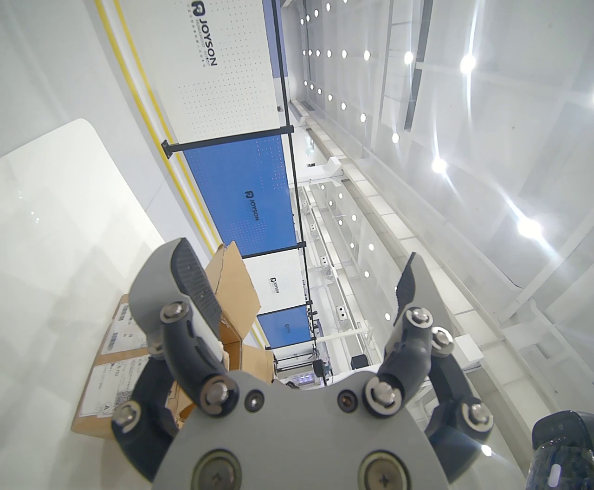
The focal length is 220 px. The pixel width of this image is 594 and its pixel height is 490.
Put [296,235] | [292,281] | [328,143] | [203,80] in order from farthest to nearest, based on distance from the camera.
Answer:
[328,143] → [292,281] → [296,235] → [203,80]

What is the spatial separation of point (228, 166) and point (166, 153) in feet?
1.815

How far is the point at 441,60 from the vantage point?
658.6 cm

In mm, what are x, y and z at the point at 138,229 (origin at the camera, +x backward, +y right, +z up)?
(-523, -402, 37)

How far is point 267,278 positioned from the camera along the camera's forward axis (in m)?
3.327

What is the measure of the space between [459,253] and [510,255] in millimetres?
1480

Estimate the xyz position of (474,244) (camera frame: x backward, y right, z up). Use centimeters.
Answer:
(-736.0, 580.9, -0.2)

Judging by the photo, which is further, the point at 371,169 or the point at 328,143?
the point at 328,143

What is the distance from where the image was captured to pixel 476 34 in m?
5.237

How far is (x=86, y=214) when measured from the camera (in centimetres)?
38.3

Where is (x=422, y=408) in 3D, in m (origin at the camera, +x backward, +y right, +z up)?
(-6.956, 3.855, -5.359)

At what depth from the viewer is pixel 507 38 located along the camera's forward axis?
180.83 inches

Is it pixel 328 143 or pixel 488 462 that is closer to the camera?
pixel 488 462

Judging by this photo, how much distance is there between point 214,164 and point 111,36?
1116mm

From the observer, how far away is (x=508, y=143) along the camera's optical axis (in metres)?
5.615

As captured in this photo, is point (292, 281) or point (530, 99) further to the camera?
point (530, 99)

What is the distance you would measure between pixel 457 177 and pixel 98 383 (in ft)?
30.505

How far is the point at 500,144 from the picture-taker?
19.120 ft

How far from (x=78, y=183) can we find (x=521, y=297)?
30.949ft

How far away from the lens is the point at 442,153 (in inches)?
300.35

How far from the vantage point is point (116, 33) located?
1364 millimetres

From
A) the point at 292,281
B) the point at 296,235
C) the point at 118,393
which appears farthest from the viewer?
the point at 292,281

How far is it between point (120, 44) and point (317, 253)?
9.484 meters
